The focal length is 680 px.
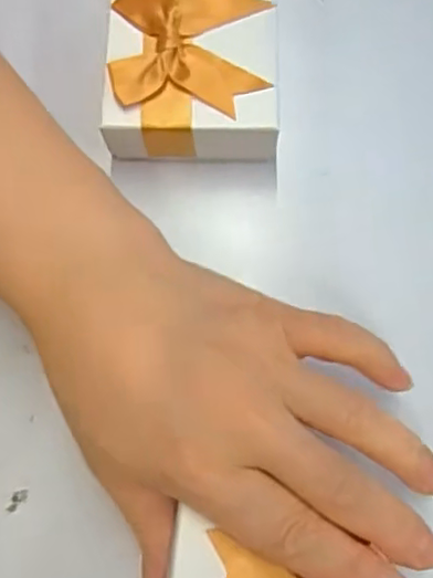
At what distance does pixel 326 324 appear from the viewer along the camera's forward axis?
0.758 feet

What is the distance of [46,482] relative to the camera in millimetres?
271

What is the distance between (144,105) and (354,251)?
0.360 ft

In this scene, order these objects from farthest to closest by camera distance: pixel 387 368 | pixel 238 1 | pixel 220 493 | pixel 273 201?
pixel 273 201 > pixel 238 1 > pixel 387 368 > pixel 220 493

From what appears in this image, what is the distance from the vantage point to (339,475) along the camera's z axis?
0.21 m

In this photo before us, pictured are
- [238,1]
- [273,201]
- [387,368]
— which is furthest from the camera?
[273,201]

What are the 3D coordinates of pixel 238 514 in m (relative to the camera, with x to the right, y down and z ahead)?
(0.007, 0.068, 0.213)

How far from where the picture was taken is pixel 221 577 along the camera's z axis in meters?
0.22

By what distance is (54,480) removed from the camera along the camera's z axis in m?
0.27

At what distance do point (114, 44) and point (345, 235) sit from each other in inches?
5.04

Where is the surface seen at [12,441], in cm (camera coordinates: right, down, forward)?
(-7.9, 5.8, 27.5)

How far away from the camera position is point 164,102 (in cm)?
26.2

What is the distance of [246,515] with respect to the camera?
212 millimetres

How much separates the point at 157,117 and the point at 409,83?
0.391ft

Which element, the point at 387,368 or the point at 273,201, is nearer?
the point at 387,368

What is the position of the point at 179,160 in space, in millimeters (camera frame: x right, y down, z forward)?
(-16, -56, 294)

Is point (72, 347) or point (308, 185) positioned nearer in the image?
point (72, 347)

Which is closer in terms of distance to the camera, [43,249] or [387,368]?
[43,249]

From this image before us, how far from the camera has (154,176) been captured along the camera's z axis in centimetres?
29.5

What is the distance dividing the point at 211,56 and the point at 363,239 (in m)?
0.10

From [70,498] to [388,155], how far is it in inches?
7.56

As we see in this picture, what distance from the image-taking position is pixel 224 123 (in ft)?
0.86
